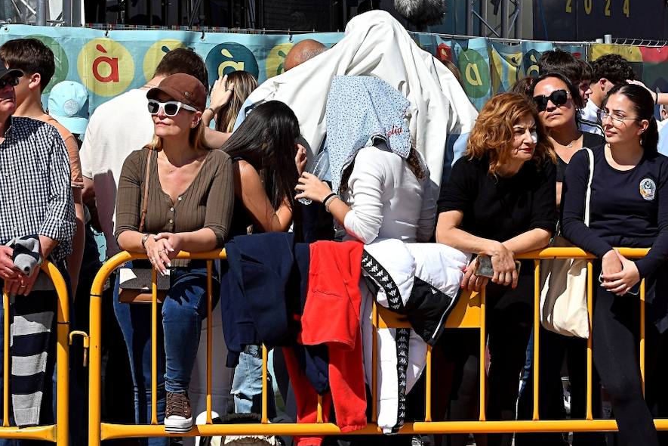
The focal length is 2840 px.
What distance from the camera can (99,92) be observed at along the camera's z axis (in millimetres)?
17649

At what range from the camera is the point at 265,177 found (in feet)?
39.9

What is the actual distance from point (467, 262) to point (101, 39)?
20.0 ft

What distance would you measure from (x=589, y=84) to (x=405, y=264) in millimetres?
4692

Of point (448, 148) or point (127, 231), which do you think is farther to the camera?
point (448, 148)

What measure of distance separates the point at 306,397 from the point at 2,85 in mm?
1824

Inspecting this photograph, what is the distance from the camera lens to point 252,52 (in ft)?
61.4

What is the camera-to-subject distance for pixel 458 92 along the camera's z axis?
15066mm

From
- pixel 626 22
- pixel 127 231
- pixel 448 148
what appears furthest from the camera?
pixel 626 22

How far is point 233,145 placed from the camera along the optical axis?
39.9 ft

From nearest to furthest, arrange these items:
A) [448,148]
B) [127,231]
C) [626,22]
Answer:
[127,231] < [448,148] < [626,22]

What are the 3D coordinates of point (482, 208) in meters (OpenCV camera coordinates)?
(0.64, -0.06, 12.21)

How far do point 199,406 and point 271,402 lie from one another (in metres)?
1.55

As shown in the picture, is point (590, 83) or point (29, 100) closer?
point (29, 100)

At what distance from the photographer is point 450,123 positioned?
1448 cm

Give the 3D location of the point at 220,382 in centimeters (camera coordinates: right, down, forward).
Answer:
(-49, 69, 1220)

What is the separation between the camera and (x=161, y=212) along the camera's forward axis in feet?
38.8

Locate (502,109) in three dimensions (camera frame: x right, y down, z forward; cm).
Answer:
(72, -48, 1216)

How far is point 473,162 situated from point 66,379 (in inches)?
79.3

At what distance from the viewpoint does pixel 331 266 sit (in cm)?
1167

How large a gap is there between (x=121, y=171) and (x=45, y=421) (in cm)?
115

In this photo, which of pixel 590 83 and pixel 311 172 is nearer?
pixel 311 172

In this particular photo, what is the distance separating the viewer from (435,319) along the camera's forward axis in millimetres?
11931
